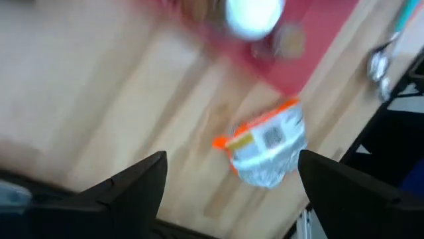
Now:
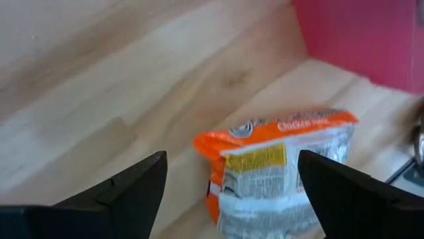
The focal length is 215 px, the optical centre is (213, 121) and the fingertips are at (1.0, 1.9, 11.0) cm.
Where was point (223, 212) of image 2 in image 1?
[238, 170]
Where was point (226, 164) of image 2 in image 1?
[229, 148]
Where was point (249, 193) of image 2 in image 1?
[243, 158]
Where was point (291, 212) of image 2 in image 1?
[268, 160]
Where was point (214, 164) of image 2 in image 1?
[227, 151]
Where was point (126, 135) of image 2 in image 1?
[184, 152]
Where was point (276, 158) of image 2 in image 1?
[251, 139]
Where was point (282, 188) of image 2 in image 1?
[258, 151]
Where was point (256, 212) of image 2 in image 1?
[251, 165]
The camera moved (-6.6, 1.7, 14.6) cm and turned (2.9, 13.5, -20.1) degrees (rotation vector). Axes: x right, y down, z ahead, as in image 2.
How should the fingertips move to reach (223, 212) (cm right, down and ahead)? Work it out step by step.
In image 1: (238, 170)
Lens distortion: small
Without the rotation = (238, 170) rotated by (-2.9, -13.5, 20.1) degrees = (167, 179)
Disparity in x = 167 - 223 = -56 px
Pixels from centre = 167 - 213 = -46 px
Depth = (focal length * move right - pixels from centre * move ahead) / disparity = (215 * (-6.6) - (-46) * 14.6) / (-56) = (-1419 - (-671.6)) / (-56) = -747.4 / (-56) = 13.3 cm
Right of the camera = (x - centre x) * depth / focal length = (223 - 213) * 13.3 / 215 = 0.6 cm
Down from the camera = (y - centre y) * depth / focal length = (212 - 121) * 13.3 / 215 = 5.6 cm
Offset = (right, down, depth) - fingertips = (0.6, 5.6, 13.3) - (1.0, 1.9, 11.0) = (-0.4, 3.7, 2.3) cm
Between the fingers? no
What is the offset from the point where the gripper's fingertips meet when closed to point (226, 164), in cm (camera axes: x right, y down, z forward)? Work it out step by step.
In image 1: (229, 148)
Lens distortion: small
Without the rotation = (229, 148) rotated by (-2.9, -13.5, 20.1) degrees = (166, 154)
Disparity in x = 166 - 226 = -60 px
Pixels from centre = 166 - 213 = -47 px
Depth = (focal length * move right - pixels from centre * move ahead) / disparity = (215 * (-6.6) - (-47) * 14.6) / (-60) = (-1419 - (-686.2)) / (-60) = -732.8 / (-60) = 12.2 cm
Right of the camera = (x - centre x) * depth / focal length = (226 - 213) * 12.2 / 215 = 0.7 cm
Down from the camera = (y - centre y) * depth / focal length = (164 - 121) * 12.2 / 215 = 2.4 cm
Offset = (right, down, depth) - fingertips = (0.7, 2.4, 12.2) - (1.0, 1.9, 11.0) = (-0.3, 0.5, 1.2) cm
Between the fingers? maybe
